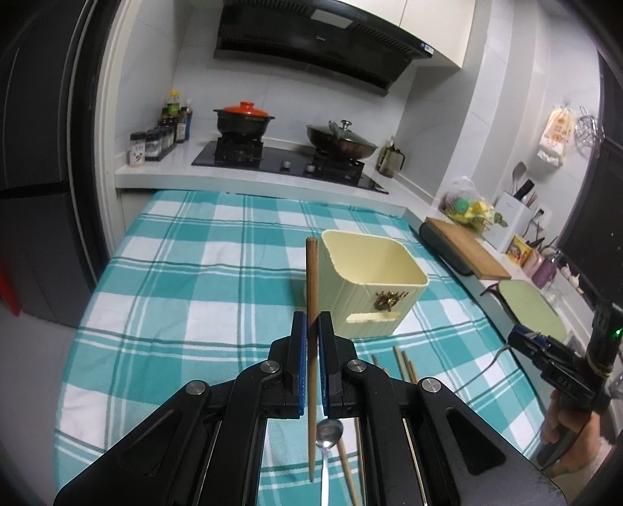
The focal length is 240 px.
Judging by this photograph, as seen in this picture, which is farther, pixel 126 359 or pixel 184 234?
pixel 184 234

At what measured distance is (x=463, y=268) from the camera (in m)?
0.587

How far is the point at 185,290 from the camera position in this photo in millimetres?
362

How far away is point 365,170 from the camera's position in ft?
3.897

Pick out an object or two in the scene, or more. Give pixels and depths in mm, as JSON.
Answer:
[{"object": "spoon", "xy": [325, 459], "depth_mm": 206}]

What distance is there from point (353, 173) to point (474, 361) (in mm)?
849

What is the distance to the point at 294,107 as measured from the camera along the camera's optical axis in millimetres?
1051

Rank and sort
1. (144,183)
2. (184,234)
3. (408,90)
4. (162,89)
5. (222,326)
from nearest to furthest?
(222,326), (184,234), (144,183), (162,89), (408,90)

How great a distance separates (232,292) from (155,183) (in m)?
0.474

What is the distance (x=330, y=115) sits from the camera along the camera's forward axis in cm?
111.2

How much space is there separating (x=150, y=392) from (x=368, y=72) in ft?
4.392

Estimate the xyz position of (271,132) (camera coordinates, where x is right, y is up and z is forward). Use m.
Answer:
(-0.195, 0.644, 1.112)

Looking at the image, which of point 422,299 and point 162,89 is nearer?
point 422,299

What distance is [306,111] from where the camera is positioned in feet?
3.529

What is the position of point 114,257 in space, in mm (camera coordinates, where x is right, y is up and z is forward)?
(-384, 0, 360)

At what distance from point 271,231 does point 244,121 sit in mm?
492

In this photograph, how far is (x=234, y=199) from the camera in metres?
0.654

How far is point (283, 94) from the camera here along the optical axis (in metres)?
0.993
